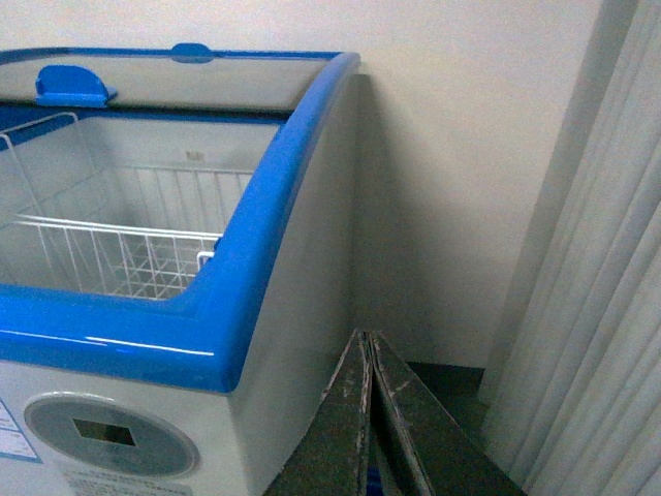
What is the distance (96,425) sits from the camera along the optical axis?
0.250 meters

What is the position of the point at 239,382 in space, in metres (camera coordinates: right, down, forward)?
(-0.049, 0.069, 0.217)

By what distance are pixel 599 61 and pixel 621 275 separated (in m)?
0.307

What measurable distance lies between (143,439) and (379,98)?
1.974 feet

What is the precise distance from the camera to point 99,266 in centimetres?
66.3

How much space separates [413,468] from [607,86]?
660mm

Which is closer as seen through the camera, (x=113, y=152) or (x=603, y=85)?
(x=603, y=85)

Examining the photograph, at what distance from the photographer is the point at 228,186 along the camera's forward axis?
747mm

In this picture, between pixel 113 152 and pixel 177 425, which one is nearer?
pixel 177 425

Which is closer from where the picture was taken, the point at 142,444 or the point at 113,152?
the point at 142,444

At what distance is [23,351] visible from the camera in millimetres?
217

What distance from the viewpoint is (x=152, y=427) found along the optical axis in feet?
0.782

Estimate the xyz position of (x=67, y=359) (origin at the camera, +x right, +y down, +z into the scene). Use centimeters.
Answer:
(-13.8, 5.6, 21.3)

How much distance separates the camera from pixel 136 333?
206 millimetres

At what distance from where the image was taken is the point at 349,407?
0.072 meters

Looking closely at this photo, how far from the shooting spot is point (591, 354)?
21.72 inches

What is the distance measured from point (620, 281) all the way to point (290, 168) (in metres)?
0.420
